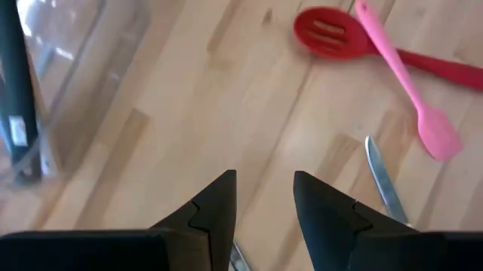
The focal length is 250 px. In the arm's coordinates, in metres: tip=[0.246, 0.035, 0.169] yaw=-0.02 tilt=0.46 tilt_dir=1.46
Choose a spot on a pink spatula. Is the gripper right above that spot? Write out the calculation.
Pink spatula: at (438, 132)
Spot straight below the gripper: (246, 171)
Offset right in the picture ≈ 0.219 m
Offset up in the picture ≈ 0.041 m
Picture right, in the arm's axes = (cos(yaw), sin(yaw)) = (cos(-0.02), sin(-0.02)) = (1.000, -0.020)
Picture up, in the arm's axes = (-sin(yaw), cos(yaw)) = (0.020, 1.000)
Move = offset right * picture right + offset up * picture up = 0.219 * (1.000, -0.020) + 0.041 * (0.020, 1.000) = (0.220, 0.037) m
Target = tip + move = (0.246, 0.035) + (0.220, 0.037) = (0.466, 0.072) m
Length of the move = sqrt(0.220^2 + 0.037^2) = 0.223 m
Lined up (within 0.02 m)? 0.223 >= 0.02, so no
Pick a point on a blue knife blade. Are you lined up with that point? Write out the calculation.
Blue knife blade: at (378, 168)
Spot straight below the gripper: (246, 171)
Offset right in the picture ≈ 0.151 m
Offset up in the picture ≈ 0.001 m
Picture right, in the arm's axes = (cos(yaw), sin(yaw)) = (cos(-0.02), sin(-0.02)) = (1.000, -0.020)
Picture up, in the arm's axes = (-sin(yaw), cos(yaw)) = (0.020, 1.000)
Move = offset right * picture right + offset up * picture up = 0.151 * (1.000, -0.020) + 0.001 * (0.020, 1.000) = (0.151, -0.002) m
Target = tip + move = (0.246, 0.035) + (0.151, -0.002) = (0.397, 0.033) m
Length of the move = sqrt(0.151^2 + (-0.002)^2) = 0.151 m
Lined up (within 0.02 m)? 0.151 >= 0.02, so no
